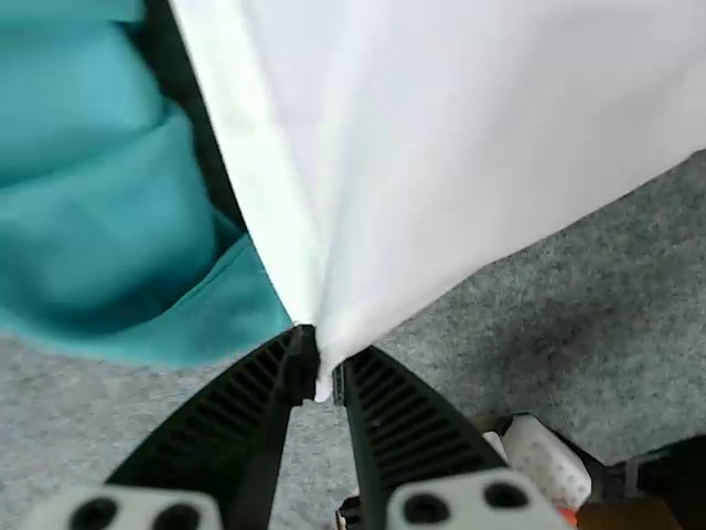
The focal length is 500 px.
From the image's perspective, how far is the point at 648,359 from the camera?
240mm

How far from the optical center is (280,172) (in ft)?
0.510

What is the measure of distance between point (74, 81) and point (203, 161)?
57mm

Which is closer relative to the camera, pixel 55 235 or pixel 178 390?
pixel 55 235

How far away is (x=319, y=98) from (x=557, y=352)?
0.164 metres

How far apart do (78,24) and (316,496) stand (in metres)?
0.246

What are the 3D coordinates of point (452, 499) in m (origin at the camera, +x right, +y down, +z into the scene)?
(0.017, 0.034, 0.073)

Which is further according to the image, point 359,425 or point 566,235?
point 566,235

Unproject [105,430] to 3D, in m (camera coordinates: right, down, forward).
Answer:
(-0.116, 0.084, 0.251)

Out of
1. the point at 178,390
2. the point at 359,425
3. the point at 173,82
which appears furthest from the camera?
the point at 178,390

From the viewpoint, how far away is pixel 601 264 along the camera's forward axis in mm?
215

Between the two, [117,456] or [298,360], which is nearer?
[298,360]

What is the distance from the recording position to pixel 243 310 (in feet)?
0.603

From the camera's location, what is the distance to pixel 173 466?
8.3cm

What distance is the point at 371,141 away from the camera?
0.152m

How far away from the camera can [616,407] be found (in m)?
0.253

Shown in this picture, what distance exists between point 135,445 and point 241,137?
0.596 feet

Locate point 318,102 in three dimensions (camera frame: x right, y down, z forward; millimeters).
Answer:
(-6, -49, 153)

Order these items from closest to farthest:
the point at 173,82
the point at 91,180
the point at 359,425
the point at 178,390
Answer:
the point at 359,425 → the point at 91,180 → the point at 173,82 → the point at 178,390

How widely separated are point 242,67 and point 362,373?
0.098 m

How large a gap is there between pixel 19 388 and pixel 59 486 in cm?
6.7

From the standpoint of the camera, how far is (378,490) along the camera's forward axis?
81 mm

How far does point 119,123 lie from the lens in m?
0.143
